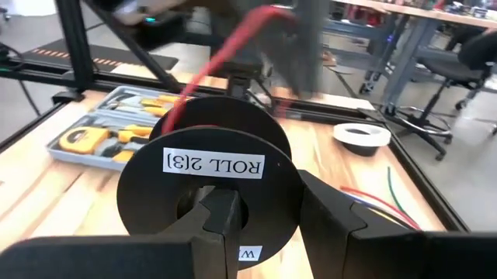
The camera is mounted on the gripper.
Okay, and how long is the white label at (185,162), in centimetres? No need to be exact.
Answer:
3 cm
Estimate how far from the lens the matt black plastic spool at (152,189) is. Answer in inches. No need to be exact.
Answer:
4 in
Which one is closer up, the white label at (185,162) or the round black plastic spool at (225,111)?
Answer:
the white label
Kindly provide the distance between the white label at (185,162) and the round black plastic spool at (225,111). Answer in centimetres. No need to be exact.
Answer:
3 cm
